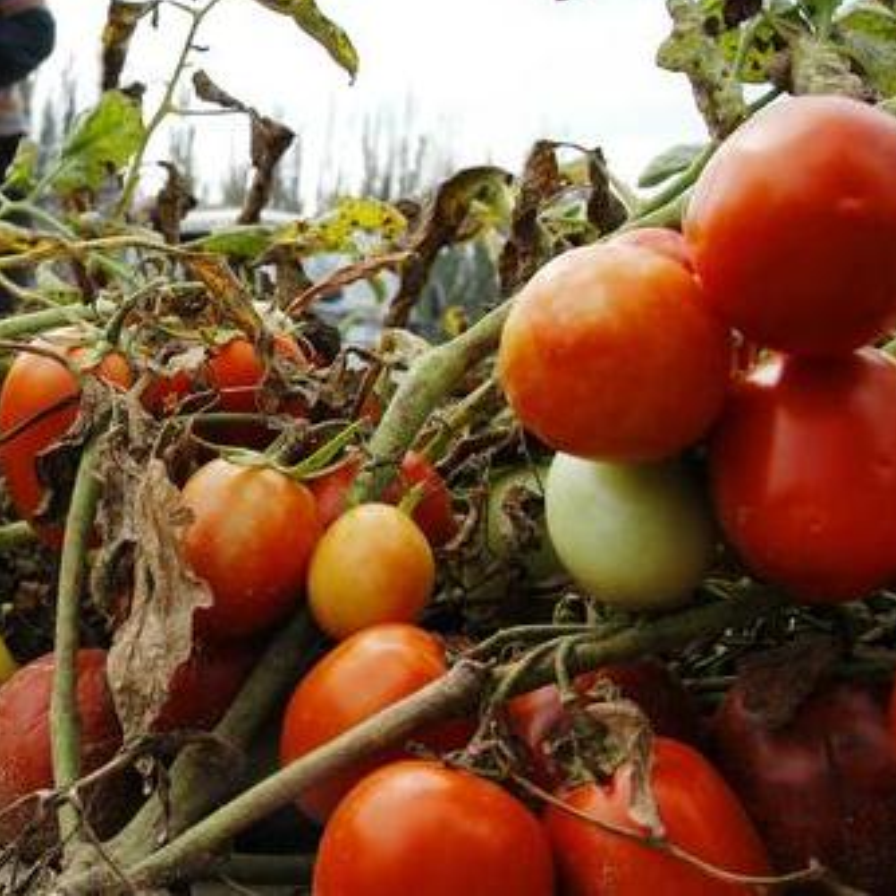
1. I want to know how far the ripe red tomato at [819, 224] is from the small cherry tomato at [368, 570]. Give it in cm. Round it. Number only.
18
2. camera to the small cherry tomato at [368, 570] distance pls
Give it in cm. Round it. Number only.
77
3. What distance is there between the green unripe tomato at [631, 529] and the spot at pixel [741, 191]? Give it in cm. Round it. Number only.
9
4. what is distance of the spot at pixel [755, 170] to the camera
Give it in cm. Round it. Number only.
68
